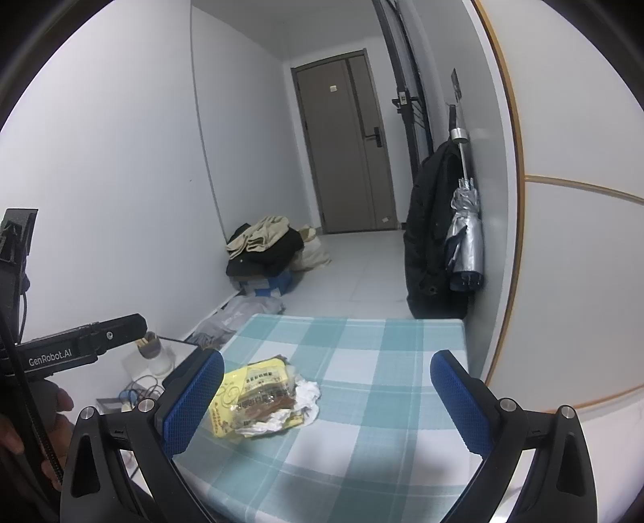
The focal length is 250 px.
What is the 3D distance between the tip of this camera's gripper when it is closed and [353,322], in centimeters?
34.0

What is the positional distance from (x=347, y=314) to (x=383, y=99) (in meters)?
2.085

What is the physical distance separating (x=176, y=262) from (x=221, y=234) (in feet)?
1.269

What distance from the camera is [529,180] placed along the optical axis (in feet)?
0.779

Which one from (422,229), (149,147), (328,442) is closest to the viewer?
(328,442)

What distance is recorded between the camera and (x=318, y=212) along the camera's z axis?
8.839ft

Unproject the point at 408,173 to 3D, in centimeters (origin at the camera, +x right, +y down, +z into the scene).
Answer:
(78.6, -104.2, 218.2)

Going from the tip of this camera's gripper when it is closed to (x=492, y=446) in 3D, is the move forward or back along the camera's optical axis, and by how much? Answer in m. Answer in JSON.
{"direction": "back", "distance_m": 0.078}

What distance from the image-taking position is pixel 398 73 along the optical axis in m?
0.731

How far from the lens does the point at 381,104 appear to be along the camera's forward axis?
6.373 feet

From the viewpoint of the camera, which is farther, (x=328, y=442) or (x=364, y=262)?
(x=364, y=262)

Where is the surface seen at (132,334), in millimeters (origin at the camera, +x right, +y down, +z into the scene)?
(-132, 37, 126)

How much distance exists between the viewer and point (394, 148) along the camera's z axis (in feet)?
6.945

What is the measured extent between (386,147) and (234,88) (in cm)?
150.3

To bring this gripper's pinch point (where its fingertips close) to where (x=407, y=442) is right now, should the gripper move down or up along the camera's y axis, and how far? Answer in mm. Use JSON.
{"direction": "down", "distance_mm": 151}

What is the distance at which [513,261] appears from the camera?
294 mm

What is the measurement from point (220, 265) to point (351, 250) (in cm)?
110.9

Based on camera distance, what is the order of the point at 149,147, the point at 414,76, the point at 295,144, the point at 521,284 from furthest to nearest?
the point at 295,144
the point at 414,76
the point at 149,147
the point at 521,284

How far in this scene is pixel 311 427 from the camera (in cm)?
27.6

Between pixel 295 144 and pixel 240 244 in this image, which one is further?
pixel 295 144

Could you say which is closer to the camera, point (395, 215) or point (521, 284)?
point (521, 284)

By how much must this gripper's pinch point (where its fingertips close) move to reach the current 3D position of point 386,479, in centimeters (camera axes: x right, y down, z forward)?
(6.0, 17.4, 6.4)

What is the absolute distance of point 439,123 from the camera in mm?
811

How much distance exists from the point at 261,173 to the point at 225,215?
585 mm

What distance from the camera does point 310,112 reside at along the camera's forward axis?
2.217 m

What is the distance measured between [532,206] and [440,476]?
35.9cm

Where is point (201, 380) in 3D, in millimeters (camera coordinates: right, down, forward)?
(-50, 39, 82)
